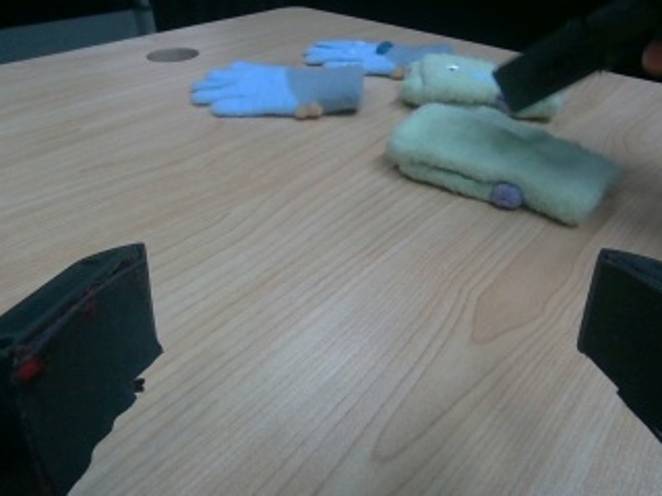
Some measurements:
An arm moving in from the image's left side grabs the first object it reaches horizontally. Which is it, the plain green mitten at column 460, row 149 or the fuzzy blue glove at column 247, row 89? the fuzzy blue glove
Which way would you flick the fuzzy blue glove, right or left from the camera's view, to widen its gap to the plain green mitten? left
